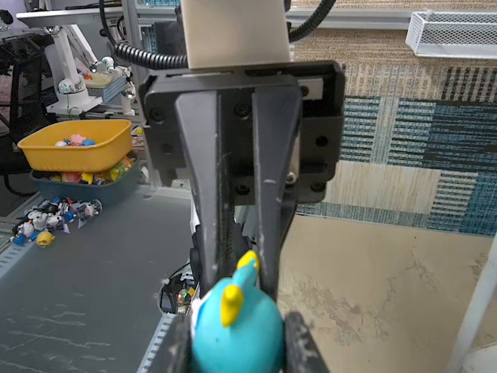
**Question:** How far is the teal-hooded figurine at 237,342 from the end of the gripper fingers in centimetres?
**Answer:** 1.7 cm.

